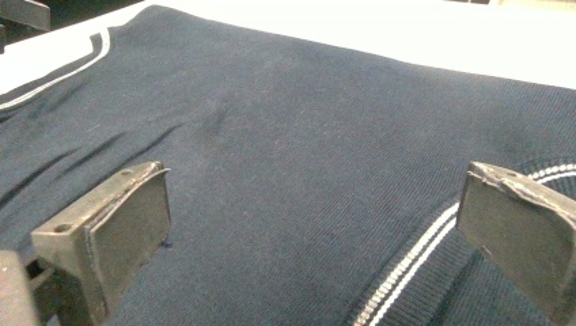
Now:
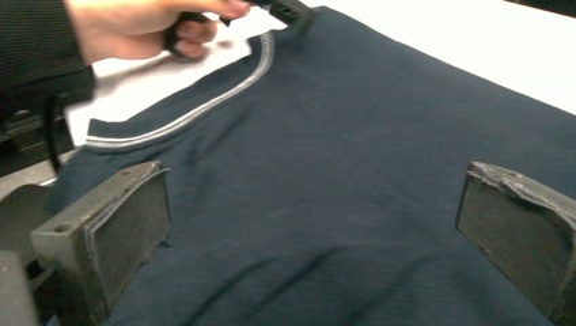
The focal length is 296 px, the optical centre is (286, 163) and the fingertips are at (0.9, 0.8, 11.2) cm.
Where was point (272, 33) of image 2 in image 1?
[108, 30]
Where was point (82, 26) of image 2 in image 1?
out of view
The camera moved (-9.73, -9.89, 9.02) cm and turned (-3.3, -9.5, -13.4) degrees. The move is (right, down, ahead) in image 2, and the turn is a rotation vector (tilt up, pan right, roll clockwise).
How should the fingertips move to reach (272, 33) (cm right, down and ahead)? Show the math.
In image 1: (108, 30)
Lens distortion: small
Corrected for the turn = (108, 30) rotated by (3.3, 9.5, 13.4) degrees = (200, -11)
Shift in x = 200 − 272 = -72 px
Pixels from centre = 200 − 286 = -86 px
Depth = (focal length × move right − pixels from centre × move ahead) ÷ shift = (296 × (-9.73) − (-86) × 9.02) ÷ (-72) = (-2880.08 − (-775.72)) ÷ (-72) = -2104.36 ÷ (-72) = 29.2 cm
Right of the camera ≈ -1.4 cm
Down from the camera ≈ -13.0 cm
Offset = (right, down, depth) − fingertips = (-1.4, -13.0, 29.2) − (0.9, 0.8, 11.2) = (-2.3, -13.8, 18.0) cm
Would closing now pinch that exact spot? no
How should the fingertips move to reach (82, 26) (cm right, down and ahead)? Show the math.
In image 1: out of view, so can't triangulate
Depth ≈ 21.9 cm
Right of the camera ≈ -15.3 cm
Down from the camera ≈ -10.3 cm
Offset = (right, down, depth) − fingertips = (-15.3, -10.3, 21.9) − (0.9, 0.8, 11.2) = (-16.2, -11.1, 10.7) cm
Would closing now pinch that exact spot? no
